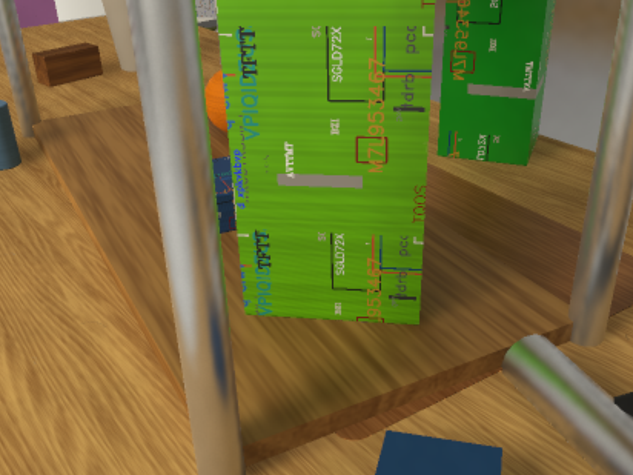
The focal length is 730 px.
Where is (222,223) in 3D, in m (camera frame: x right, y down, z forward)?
(-0.061, -0.008, 0.469)

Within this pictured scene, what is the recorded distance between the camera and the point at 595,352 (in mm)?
368

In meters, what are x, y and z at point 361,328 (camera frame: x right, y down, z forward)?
(0.023, 0.047, 0.373)

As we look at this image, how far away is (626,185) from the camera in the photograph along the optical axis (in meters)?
0.332

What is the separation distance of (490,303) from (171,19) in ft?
0.810

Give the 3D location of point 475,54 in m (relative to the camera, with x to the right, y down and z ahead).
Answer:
(0.122, -0.140, 0.565)

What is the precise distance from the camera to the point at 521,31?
21.48 inches

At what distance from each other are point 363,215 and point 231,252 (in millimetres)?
127

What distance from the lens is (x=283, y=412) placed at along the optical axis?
317 mm

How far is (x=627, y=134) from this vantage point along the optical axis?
32.0cm

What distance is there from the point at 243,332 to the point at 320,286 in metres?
0.046

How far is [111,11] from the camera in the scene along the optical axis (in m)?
0.851

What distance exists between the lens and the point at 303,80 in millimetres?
323

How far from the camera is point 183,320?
0.254 m

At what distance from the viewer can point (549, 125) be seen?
0.889m
